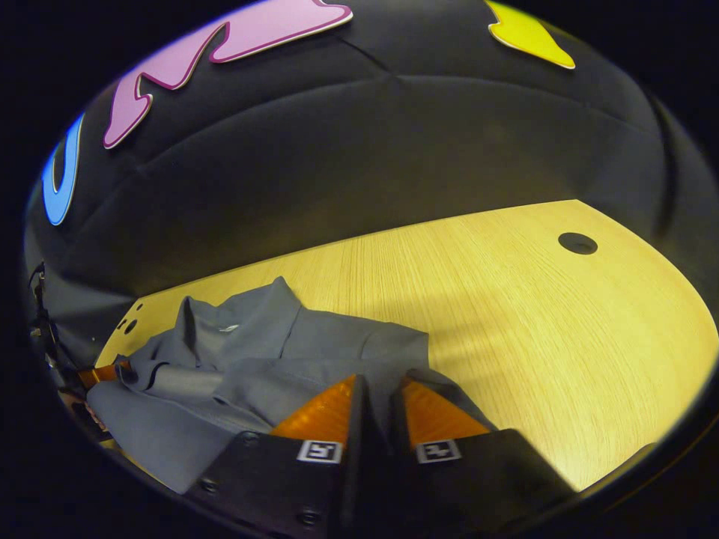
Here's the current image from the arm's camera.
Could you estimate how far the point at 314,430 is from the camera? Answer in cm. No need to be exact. About 8 centimeters.
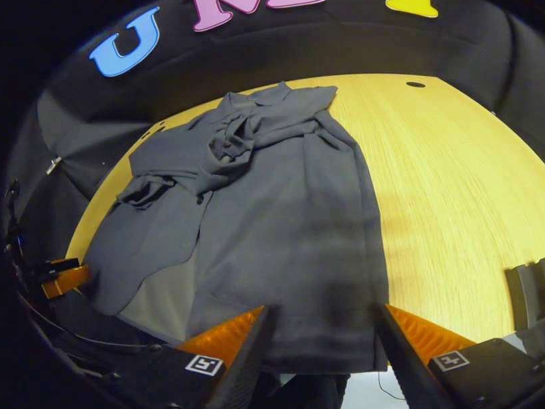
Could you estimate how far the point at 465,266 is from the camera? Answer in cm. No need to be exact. About 13 centimeters.
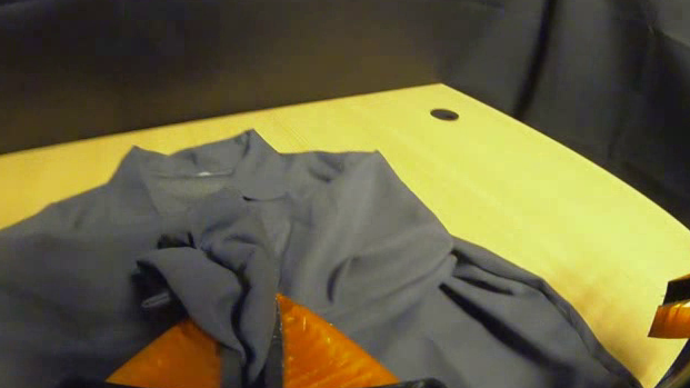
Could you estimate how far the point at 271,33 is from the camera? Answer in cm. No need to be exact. About 42 centimeters.
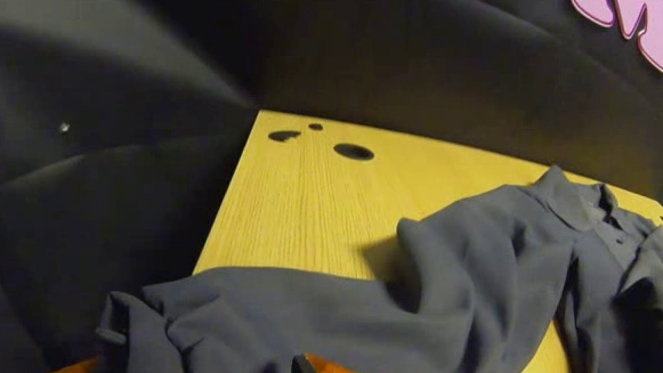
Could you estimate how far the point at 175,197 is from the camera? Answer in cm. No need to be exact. About 48 centimeters.
